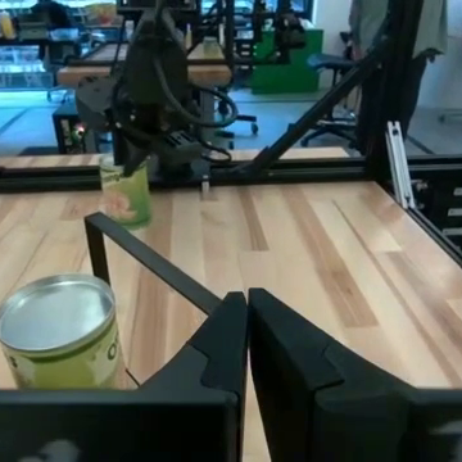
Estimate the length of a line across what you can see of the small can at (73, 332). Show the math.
Real size ≈ 6.2 cm
Edge pixels: (0, 342), (117, 327)
Apparent size = √((117 - 0)² + (342 - 327)²) = 118 px
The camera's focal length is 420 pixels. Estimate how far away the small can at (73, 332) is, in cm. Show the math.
Depth = focal length × real size / apparent size = 420 × 6.2 / 118 = 22.1 cm
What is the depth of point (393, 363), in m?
0.39
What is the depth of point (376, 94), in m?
0.69
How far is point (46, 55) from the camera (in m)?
4.06
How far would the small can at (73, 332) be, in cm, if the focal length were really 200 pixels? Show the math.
Depth = focal length × real size / apparent size = 200 × 6.2 / 118 = 10.5 cm
